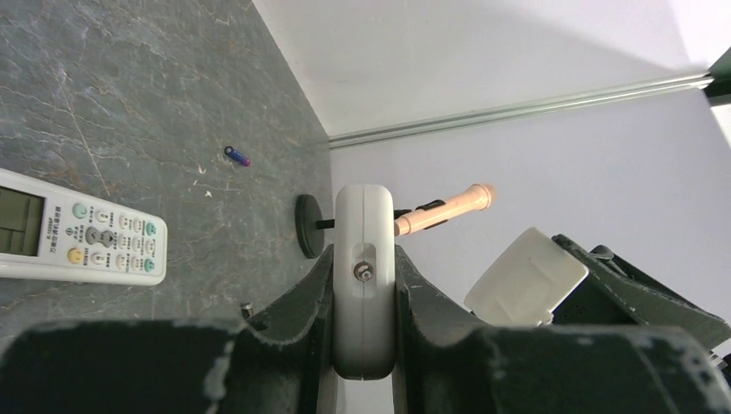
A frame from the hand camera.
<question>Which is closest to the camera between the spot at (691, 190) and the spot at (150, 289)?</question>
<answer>The spot at (150, 289).</answer>
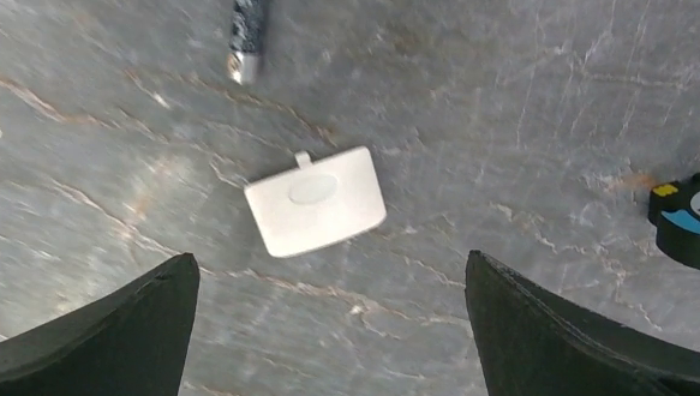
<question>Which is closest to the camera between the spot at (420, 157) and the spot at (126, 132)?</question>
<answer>The spot at (126, 132).</answer>
